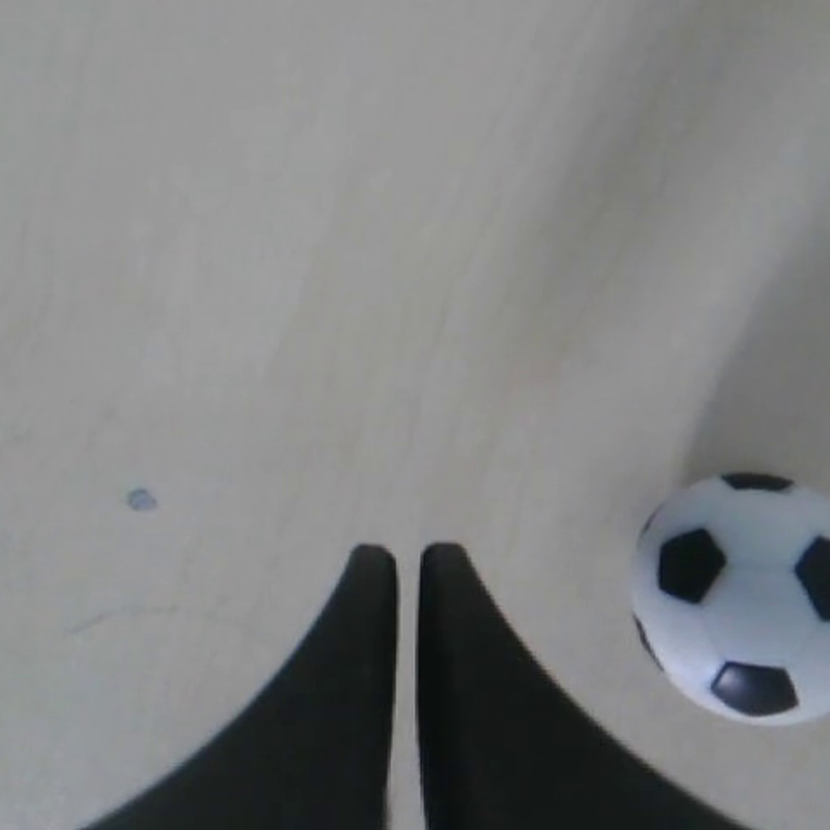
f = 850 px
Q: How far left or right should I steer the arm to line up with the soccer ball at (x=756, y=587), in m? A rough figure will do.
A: right: 0.04
